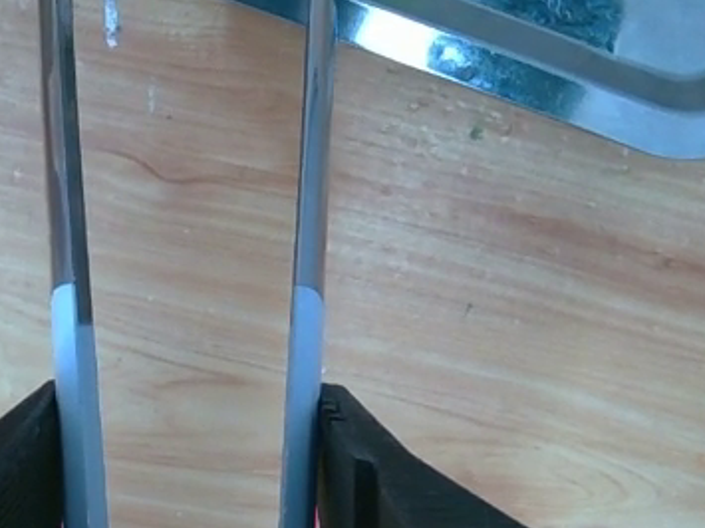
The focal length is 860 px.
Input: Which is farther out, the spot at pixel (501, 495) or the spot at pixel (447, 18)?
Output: the spot at pixel (501, 495)
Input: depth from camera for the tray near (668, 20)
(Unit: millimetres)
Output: 241 mm
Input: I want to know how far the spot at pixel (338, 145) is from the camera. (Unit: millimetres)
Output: 246 mm
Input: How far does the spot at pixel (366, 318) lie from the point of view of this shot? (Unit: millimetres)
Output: 266 mm
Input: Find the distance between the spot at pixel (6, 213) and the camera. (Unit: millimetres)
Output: 244 mm
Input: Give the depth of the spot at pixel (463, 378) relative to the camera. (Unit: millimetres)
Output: 275 mm
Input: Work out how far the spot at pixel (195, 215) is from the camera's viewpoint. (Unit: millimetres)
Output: 249 mm
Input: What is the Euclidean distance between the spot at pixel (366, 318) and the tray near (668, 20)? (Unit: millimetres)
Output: 116 mm
